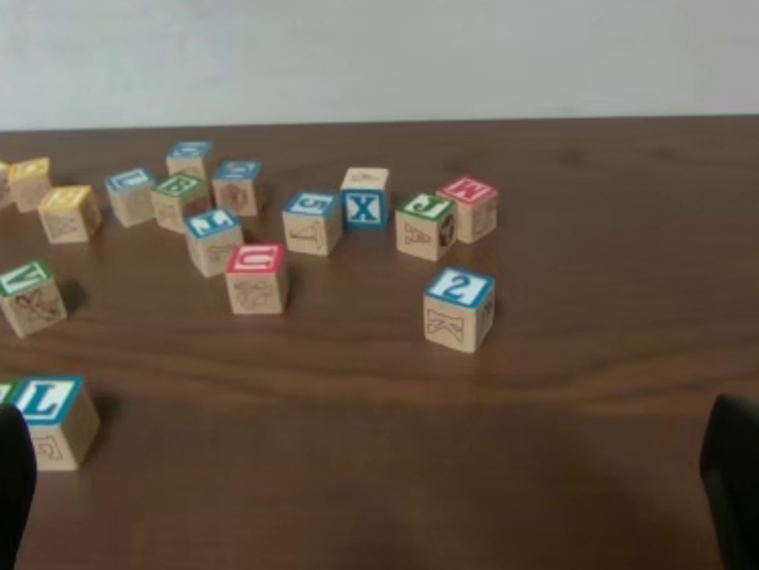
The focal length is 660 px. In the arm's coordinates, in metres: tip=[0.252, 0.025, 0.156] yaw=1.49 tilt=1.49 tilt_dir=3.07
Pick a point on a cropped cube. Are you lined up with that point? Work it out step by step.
Cropped cube: at (314, 224)
Where the gripper would land if lowered straight down: below the image
Offset right in the image ≈ -0.041 m
Offset up in the image ≈ 0.306 m
Image right, in the arm's axes = (cos(yaw), sin(yaw)) = (cos(1.49), sin(1.49)) = (0.081, 0.997)
Image up, in the arm's axes = (-sin(yaw), cos(yaw)) = (-0.997, 0.081)
Move = offset right · image right + offset up · image up = -0.041 · (0.081, 0.997) + 0.306 · (-0.997, 0.081) = (-0.308, -0.016) m
Target = tip + move = (0.252, 0.025) + (-0.308, -0.016) = (-0.056, 0.009) m
Length of the move = √((-0.308)² + (-0.016)²) = 0.308 m
Lined up (within 0.02 m)? 0.308 ≥ 0.02, so no
